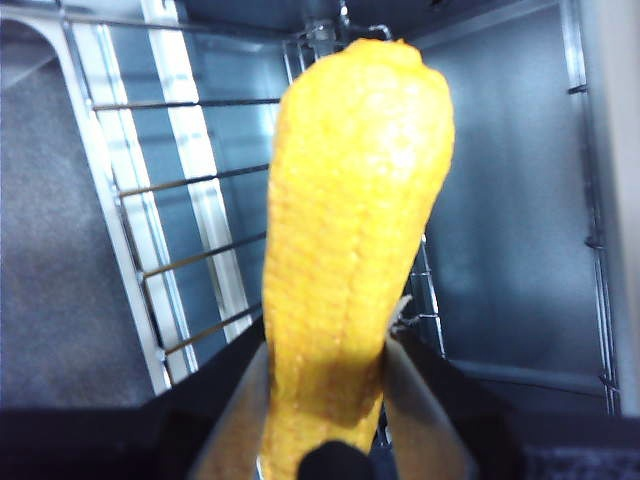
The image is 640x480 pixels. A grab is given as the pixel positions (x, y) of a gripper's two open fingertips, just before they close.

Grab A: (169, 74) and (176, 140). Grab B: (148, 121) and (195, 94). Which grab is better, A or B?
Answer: A

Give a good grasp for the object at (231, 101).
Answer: [[181, 80], [195, 132]]

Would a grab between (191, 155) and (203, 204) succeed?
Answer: Yes

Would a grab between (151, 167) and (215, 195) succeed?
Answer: No

